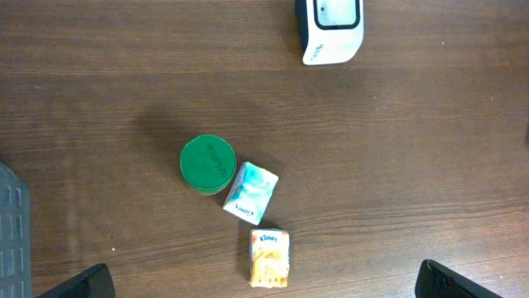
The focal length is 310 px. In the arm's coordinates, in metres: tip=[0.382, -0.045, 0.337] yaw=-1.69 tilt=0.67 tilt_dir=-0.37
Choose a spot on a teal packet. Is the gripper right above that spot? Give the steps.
Teal packet: at (254, 184)
Going straight down, the gripper lands at: (219, 241)
Offset right in the image ~ 0.044 m
Offset up in the image ~ 0.078 m
Image right, in the arm's axes = (cos(yaw), sin(yaw)) = (cos(-1.69), sin(-1.69)) = (-0.119, -0.993)
Image up, in the arm's axes = (-sin(yaw), cos(yaw)) = (0.993, -0.119)
Move = offset right * image right + offset up * image up = 0.044 * (-0.119, -0.993) + 0.078 * (0.993, -0.119) = (0.072, -0.053) m
Goal = tip + move = (0.382, -0.045) + (0.072, -0.053) = (0.454, -0.098) m
Distance to move = sqrt(0.072**2 + (-0.053)**2) = 0.089 m
Lined up (within 0.02 m)? 0.089 >= 0.02, so no
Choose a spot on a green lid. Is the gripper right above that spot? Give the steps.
Green lid: at (208, 161)
Going straight down, the gripper lands at: (219, 241)
Offset right in the image ~ -0.019 m
Offset up in the image ~ 0.095 m
Image right, in the arm's axes = (cos(yaw), sin(yaw)) = (cos(-1.69), sin(-1.69)) = (-0.119, -0.993)
Image up, in the arm's axes = (-sin(yaw), cos(yaw)) = (0.993, -0.119)
Move = offset right * image right + offset up * image up = -0.019 * (-0.119, -0.993) + 0.095 * (0.993, -0.119) = (0.097, 0.008) m
Goal = tip + move = (0.382, -0.045) + (0.097, 0.008) = (0.479, -0.037) m
Distance to move = sqrt(0.097**2 + 0.008**2) = 0.097 m
Lined up (within 0.02 m)? 0.097 >= 0.02, so no
